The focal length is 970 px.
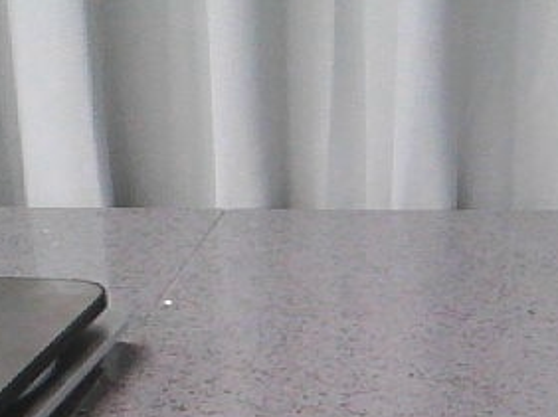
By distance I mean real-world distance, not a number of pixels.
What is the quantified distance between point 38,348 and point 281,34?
39.6 cm

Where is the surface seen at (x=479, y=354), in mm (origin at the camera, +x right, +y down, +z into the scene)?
(95, 69, 456)

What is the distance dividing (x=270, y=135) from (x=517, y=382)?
353 mm

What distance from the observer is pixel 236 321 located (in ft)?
1.657

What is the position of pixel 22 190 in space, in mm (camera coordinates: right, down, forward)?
(-206, -14, 792)

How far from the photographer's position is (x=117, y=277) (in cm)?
58.5

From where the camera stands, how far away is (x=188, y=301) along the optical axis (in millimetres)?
538

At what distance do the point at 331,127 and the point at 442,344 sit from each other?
29.7 cm

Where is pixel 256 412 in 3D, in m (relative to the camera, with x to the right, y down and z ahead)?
(-0.010, 0.085, 0.403)

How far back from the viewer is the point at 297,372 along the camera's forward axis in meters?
0.442

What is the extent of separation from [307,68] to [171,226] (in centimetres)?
15.6

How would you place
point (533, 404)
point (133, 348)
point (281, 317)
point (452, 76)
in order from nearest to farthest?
point (533, 404)
point (133, 348)
point (281, 317)
point (452, 76)

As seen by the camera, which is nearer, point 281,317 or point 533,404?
point 533,404

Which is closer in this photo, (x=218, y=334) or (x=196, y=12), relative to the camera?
(x=218, y=334)

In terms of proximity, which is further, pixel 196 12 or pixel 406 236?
pixel 196 12

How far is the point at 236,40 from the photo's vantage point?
0.707 m

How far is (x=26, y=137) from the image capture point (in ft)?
2.482

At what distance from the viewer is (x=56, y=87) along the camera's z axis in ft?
2.405

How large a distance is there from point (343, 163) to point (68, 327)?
371 mm

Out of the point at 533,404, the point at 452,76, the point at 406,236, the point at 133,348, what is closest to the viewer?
the point at 533,404

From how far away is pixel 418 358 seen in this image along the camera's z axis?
453 millimetres

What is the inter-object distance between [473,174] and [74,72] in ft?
0.994

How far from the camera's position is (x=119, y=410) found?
0.407m
